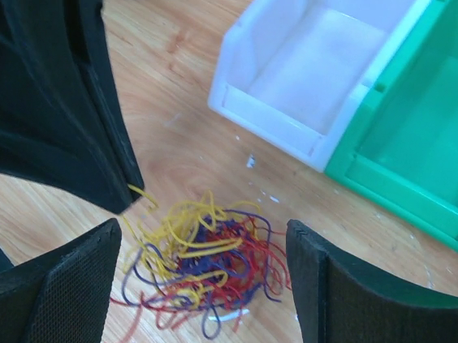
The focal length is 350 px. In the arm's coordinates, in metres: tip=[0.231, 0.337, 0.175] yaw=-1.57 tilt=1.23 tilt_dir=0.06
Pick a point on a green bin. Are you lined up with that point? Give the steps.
Green bin: at (449, 152)
Where the gripper would land if it went straight down: (241, 269)
Gap right in the image ≈ 0.181 m
Gap up in the image ≈ 0.095 m
Image right, in the arm's axes = (cos(yaw), sin(yaw)) = (cos(-1.57), sin(-1.57)) = (0.001, -1.000)
Image up, in the arm's axes = (-sin(yaw), cos(yaw)) = (1.000, 0.001)
Move = gap right · image right + gap up · image up = 0.181 · (0.001, -1.000) + 0.095 · (1.000, 0.001) = (0.095, -0.181) m
Goal = tip + move = (0.231, 0.337) + (0.095, -0.181) = (0.326, 0.156) m
Distance to move = √(0.095² + (-0.181)²) = 0.204 m
Lined up (within 0.02 m)? 0.204 ≥ 0.02, so no
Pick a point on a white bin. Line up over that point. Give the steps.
White bin: at (313, 41)
Where the gripper would land if it went straight down: (241, 269)
Gap right in the image ≈ 0.079 m
Gap up in the image ≈ 0.227 m
Image right, in the arm's axes = (cos(yaw), sin(yaw)) = (cos(-1.57), sin(-1.57)) = (0.001, -1.000)
Image up, in the arm's axes = (-sin(yaw), cos(yaw)) = (1.000, 0.001)
Move = gap right · image right + gap up · image up = 0.079 · (0.001, -1.000) + 0.227 · (1.000, 0.001) = (0.227, -0.079) m
Goal = tip + move = (0.231, 0.337) + (0.227, -0.079) = (0.458, 0.258) m
Distance to move = √(0.227² + (-0.079)²) = 0.240 m
Already lined up (within 0.02 m)? 0.240 ≥ 0.02, so no
